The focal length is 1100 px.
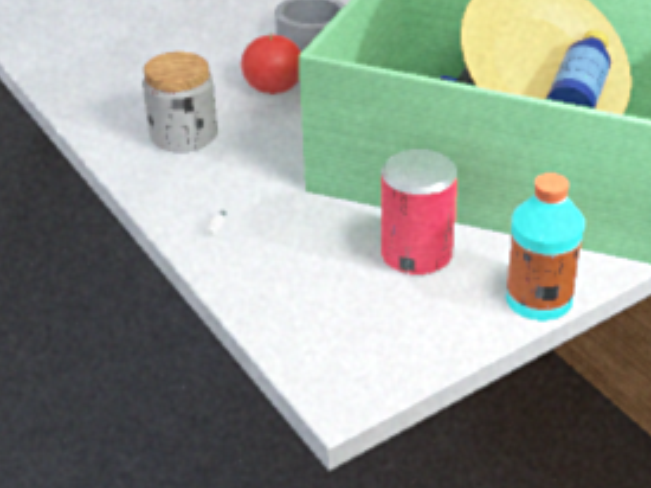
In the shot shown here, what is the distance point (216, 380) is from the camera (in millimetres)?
2353

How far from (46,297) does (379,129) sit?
5.177 feet

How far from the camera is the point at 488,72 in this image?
1153 millimetres

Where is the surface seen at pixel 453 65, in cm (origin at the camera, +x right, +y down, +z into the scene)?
(16.2, -23.1, 141.6)

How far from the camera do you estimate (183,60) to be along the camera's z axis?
1287 mm

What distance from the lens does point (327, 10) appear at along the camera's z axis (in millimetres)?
1519

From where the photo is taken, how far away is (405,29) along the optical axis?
141.3cm

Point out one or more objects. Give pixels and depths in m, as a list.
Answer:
- can (417, 212): 1.071 m
- jar (181, 103): 1.265 m
- bottle (545, 252): 1.011 m

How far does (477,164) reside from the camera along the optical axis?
1134mm

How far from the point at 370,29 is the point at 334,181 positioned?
0.205 m

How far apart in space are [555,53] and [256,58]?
14.68 inches

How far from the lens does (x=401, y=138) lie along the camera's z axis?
3.778 feet

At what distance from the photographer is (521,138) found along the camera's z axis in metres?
1.093

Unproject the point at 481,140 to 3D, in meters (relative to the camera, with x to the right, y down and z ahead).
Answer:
(0.156, -0.104, 1.114)
